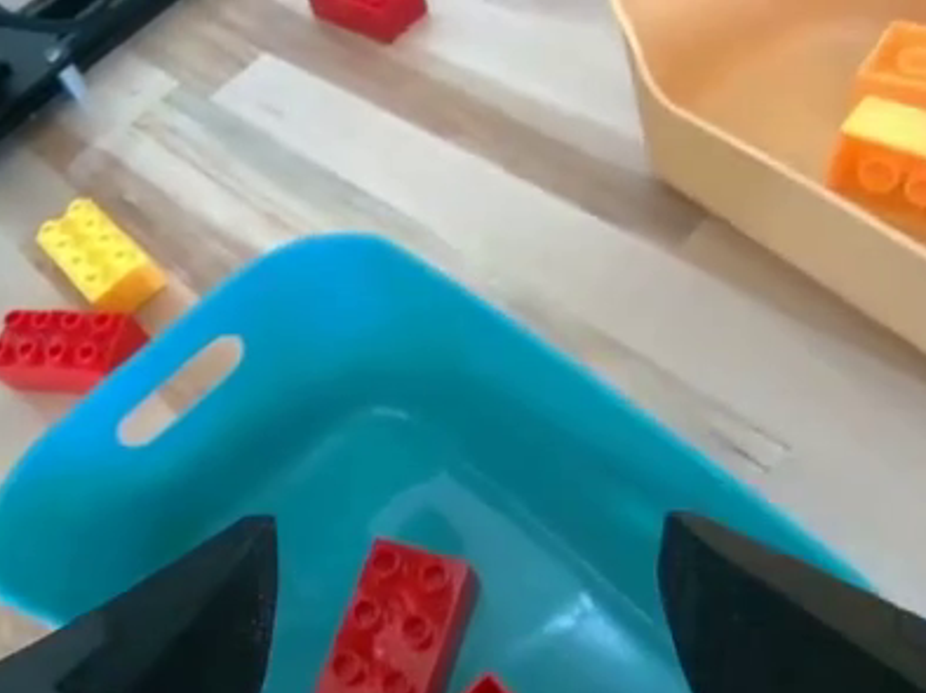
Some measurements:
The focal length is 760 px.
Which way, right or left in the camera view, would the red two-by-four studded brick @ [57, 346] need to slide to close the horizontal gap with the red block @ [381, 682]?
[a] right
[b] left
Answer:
[a]
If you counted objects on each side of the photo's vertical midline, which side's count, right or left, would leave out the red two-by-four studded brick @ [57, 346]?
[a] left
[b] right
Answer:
[b]
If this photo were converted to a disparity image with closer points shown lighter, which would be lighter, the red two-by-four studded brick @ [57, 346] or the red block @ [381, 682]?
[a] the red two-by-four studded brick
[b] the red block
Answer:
[b]
